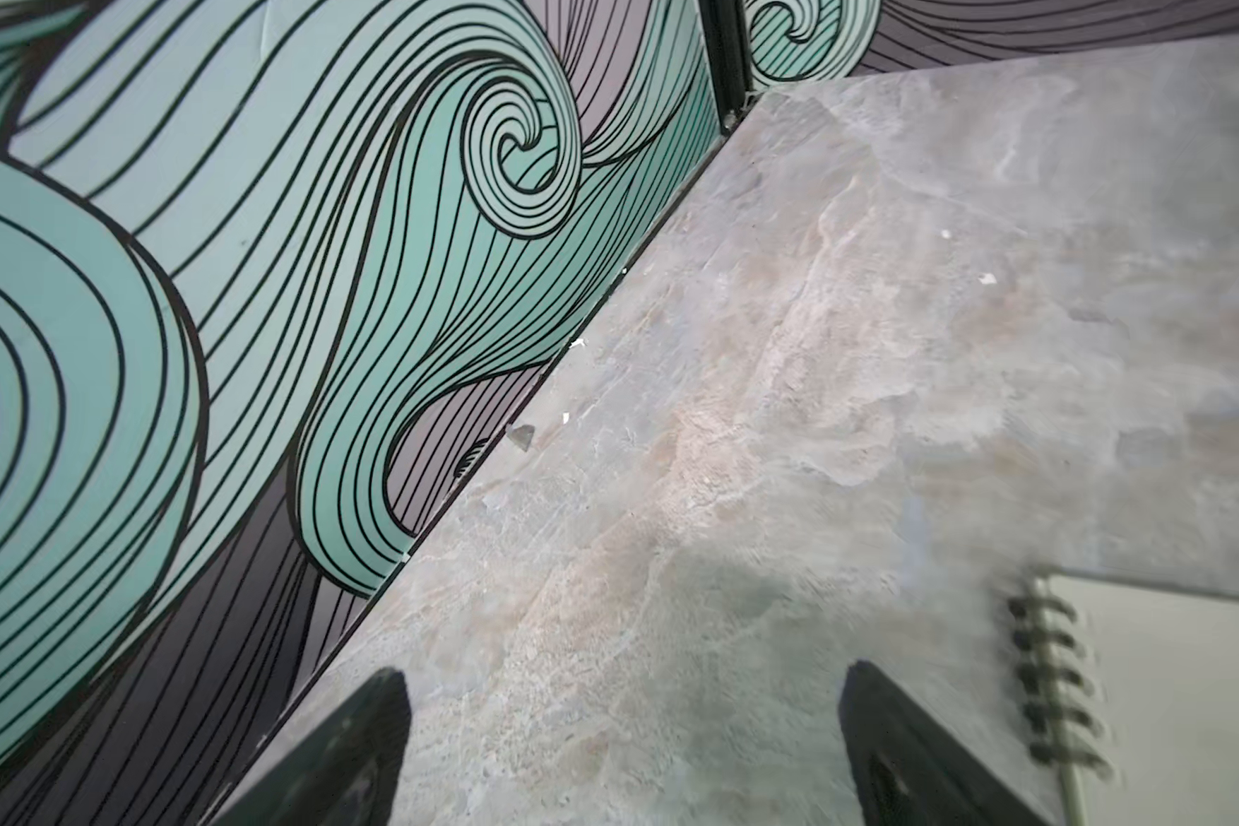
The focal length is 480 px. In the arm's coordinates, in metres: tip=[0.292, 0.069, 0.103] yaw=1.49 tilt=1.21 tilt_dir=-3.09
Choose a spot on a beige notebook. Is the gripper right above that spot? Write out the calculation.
Beige notebook: at (1165, 680)
Going straight down, the gripper lands at: (716, 751)
Offset right in the picture: about 0.135 m
Offset up in the picture: about 0.010 m
Picture right, in the arm's axes = (cos(yaw), sin(yaw)) = (cos(1.49), sin(1.49)) = (0.081, 0.997)
Picture up, in the arm's axes = (-sin(yaw), cos(yaw)) = (-0.997, 0.081)
Move = offset right * picture right + offset up * picture up = 0.135 * (0.081, 0.997) + 0.010 * (-0.997, 0.081) = (0.001, 0.135) m
New position = tip + move = (0.292, 0.069) + (0.001, 0.135) = (0.293, 0.204) m
Distance to move = sqrt(0.001^2 + 0.135^2) = 0.135 m
Lined up (within 0.02 m)? 0.135 >= 0.02, so no
